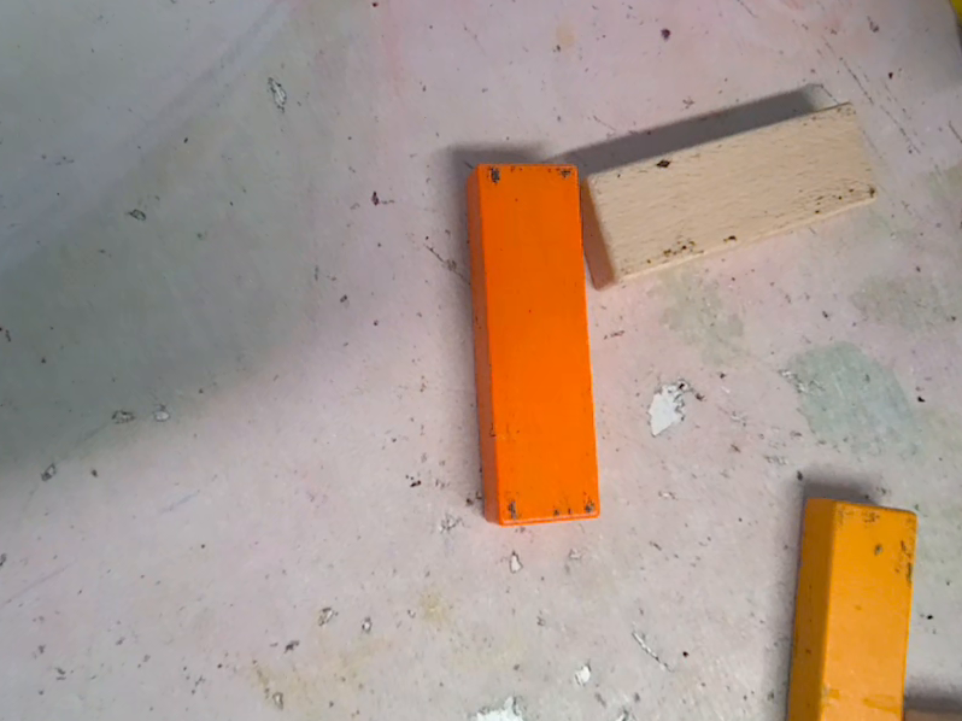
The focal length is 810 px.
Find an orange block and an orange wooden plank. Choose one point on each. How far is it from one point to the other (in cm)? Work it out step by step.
Orange block: at (528, 277), depth ≈ 21.2 cm
Orange wooden plank: at (858, 544), depth ≈ 23.0 cm
Offset across the image ≈ 11.8 cm
Depth offset = 23.0 - 21.2 = 1.8 cm
Total distance = sqrt(offset across the image^2 + depth offset^2) = sqrt(11.8^2 + 1.8^2) = 11.9 cm
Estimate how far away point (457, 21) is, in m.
0.225
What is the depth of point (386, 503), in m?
0.215
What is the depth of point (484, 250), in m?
0.210
